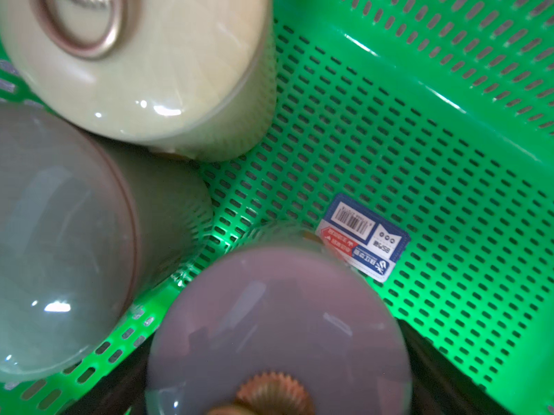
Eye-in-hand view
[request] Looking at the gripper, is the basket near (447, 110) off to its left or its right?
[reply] right
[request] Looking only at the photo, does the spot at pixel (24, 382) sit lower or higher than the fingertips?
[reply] lower
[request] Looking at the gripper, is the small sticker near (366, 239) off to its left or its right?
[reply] right
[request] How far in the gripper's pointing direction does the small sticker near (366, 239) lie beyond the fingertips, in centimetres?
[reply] 6
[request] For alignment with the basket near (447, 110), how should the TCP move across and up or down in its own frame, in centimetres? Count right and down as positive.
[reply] [10, -7]
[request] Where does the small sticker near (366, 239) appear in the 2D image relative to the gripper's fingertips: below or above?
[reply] above
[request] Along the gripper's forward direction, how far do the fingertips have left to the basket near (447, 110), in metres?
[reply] 0.09
